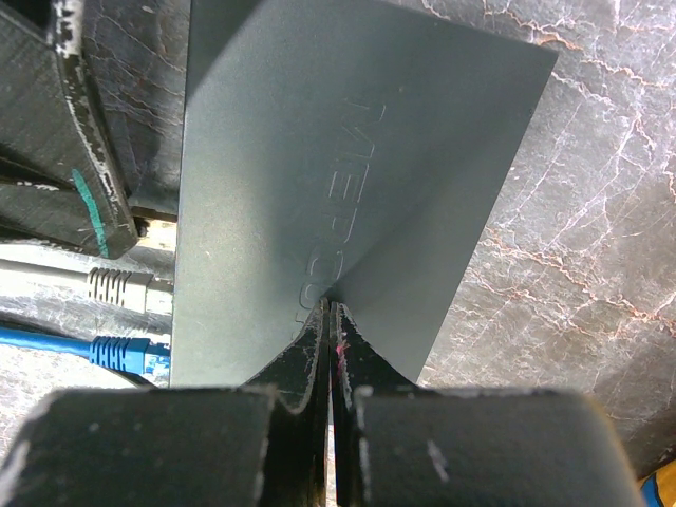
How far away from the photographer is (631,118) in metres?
0.148

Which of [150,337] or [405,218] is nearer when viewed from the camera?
[405,218]

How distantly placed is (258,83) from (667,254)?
7.13 inches

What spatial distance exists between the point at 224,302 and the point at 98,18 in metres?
0.098

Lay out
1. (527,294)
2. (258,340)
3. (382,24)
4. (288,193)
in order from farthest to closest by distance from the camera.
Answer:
1. (527,294)
2. (258,340)
3. (288,193)
4. (382,24)

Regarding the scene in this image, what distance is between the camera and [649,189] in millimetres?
161

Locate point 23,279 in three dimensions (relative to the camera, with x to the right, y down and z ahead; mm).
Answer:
(-121, 10, 158)

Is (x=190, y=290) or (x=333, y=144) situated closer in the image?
(x=333, y=144)

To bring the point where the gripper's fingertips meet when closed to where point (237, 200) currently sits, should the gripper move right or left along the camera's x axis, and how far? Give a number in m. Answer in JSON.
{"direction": "left", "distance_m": 0.029}

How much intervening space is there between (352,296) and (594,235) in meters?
0.106

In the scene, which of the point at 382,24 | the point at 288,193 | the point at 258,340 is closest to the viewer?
the point at 382,24

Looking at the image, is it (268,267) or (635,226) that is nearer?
(268,267)

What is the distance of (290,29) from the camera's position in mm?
107

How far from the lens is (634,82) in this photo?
142mm

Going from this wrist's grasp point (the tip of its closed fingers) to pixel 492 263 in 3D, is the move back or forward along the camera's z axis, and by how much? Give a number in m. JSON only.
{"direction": "forward", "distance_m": 0.025}

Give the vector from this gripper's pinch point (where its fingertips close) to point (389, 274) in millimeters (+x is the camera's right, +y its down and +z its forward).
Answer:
(20, -14, -4)

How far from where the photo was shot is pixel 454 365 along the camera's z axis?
20.1 centimetres

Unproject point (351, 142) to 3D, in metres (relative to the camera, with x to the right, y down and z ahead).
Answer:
(0.005, -0.033, 0.123)

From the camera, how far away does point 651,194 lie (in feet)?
0.531

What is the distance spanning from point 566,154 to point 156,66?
0.147m

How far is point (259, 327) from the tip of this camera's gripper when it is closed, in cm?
2.8

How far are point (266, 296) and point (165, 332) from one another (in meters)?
0.067

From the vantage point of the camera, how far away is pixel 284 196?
0.426 feet

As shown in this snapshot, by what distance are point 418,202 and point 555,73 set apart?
66 mm

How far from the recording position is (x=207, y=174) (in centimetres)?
12.5

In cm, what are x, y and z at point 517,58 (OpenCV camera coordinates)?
(5.0, -5.5, 11.4)

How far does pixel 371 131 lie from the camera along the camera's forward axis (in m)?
0.121
